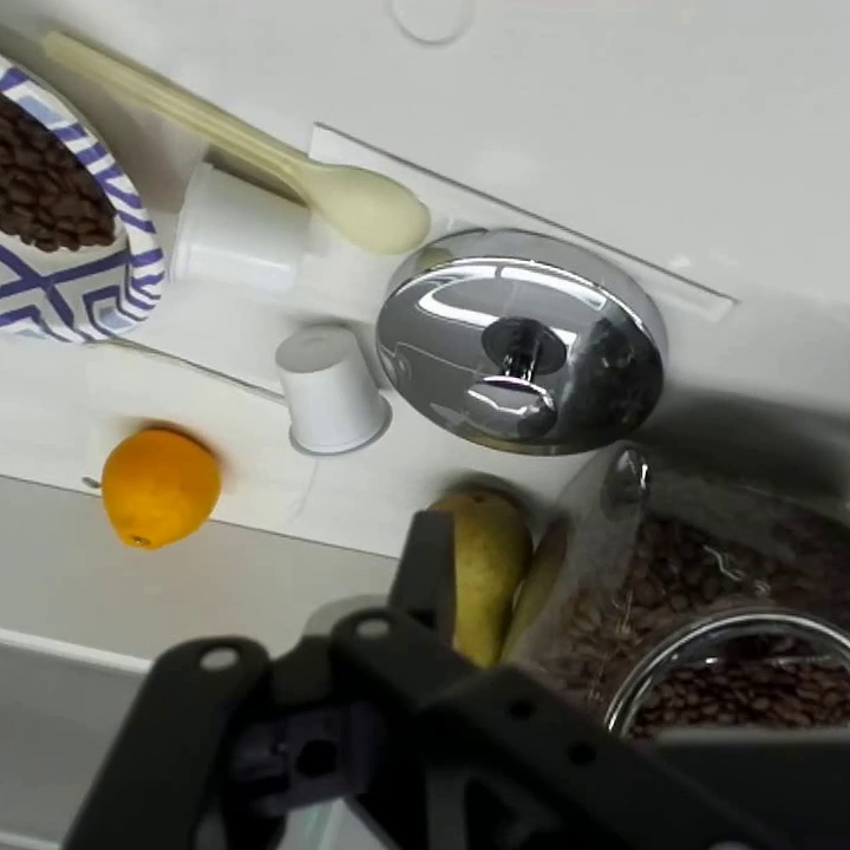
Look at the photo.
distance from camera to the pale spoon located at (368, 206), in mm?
335 mm.

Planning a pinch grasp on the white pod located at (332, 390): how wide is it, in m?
0.042 m.

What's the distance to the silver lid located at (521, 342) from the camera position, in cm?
36.3 cm.

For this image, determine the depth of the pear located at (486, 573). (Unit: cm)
45.3 cm.

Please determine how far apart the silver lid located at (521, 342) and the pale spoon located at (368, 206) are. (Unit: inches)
3.2 in.

